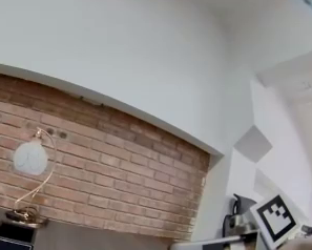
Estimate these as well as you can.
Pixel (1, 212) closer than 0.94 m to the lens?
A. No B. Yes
B
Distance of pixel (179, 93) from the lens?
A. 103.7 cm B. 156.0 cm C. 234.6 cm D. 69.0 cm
A
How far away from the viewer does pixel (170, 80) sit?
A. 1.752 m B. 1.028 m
B
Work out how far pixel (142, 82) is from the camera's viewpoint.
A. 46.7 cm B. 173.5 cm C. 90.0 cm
C
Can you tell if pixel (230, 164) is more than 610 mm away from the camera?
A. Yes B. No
A
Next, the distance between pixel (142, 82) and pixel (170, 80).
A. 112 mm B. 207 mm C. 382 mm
B
